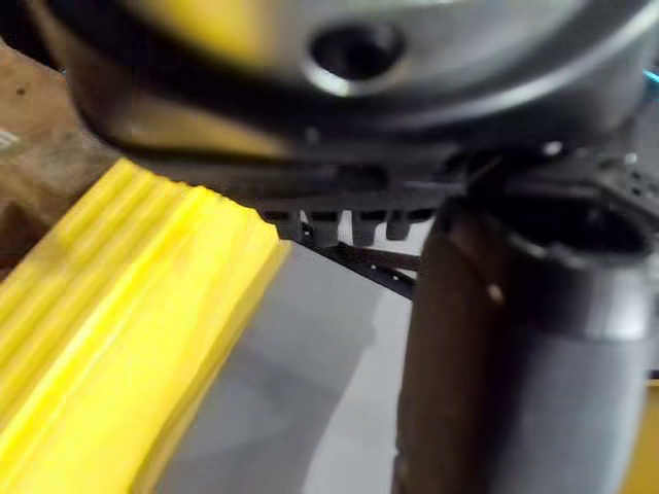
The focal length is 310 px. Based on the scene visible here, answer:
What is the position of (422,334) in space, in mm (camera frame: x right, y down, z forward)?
(16, 14, 64)

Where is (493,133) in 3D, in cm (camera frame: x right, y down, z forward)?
(2.3, -2.1, 4.8)

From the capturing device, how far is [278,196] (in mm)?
67

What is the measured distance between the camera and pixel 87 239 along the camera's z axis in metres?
0.16

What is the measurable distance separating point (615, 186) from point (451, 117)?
25 millimetres

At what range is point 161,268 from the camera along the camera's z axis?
18.0 centimetres

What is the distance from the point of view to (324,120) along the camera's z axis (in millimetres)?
49

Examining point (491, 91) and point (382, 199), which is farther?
point (382, 199)

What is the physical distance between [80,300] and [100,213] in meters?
0.05

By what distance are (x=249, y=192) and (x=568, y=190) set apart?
58 mm

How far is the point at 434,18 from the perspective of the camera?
0.04 m

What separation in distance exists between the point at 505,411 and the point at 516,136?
0.143 ft

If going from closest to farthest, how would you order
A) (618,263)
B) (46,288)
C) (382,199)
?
(618,263), (382,199), (46,288)

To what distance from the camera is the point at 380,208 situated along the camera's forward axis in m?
0.08

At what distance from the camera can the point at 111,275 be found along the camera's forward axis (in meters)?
0.15

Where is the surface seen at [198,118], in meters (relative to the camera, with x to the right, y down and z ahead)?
(-0.024, -0.024, 0.050)

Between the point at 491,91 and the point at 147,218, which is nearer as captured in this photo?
the point at 491,91

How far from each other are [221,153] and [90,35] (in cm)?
2.4

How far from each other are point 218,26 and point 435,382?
0.226 feet

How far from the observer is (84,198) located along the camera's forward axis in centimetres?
16.5

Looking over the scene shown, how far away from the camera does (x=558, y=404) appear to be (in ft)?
0.15

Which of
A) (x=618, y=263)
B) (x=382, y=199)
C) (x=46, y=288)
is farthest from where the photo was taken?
(x=46, y=288)
